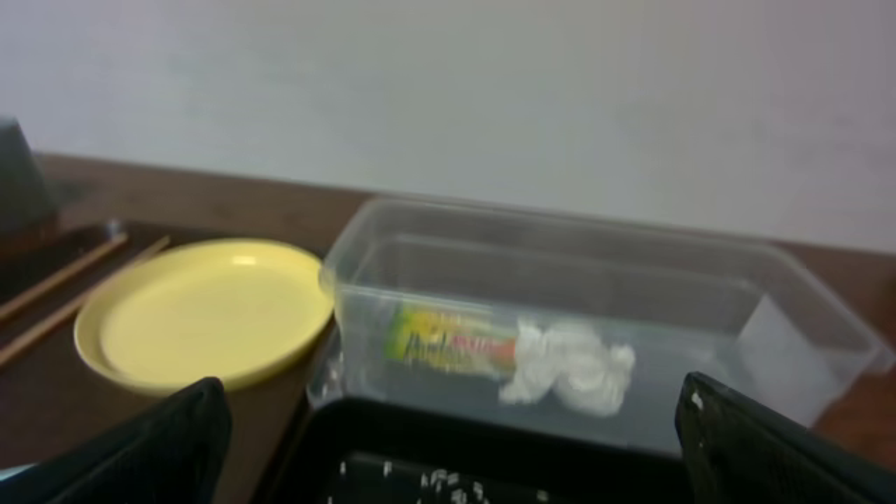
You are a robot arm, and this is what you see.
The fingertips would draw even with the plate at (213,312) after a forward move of 244 mm.
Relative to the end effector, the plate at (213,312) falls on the left.
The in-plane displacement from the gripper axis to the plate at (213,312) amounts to 191 mm to the left and 130 mm down.
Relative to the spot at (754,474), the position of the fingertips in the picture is higher.
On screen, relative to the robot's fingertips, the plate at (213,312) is higher.
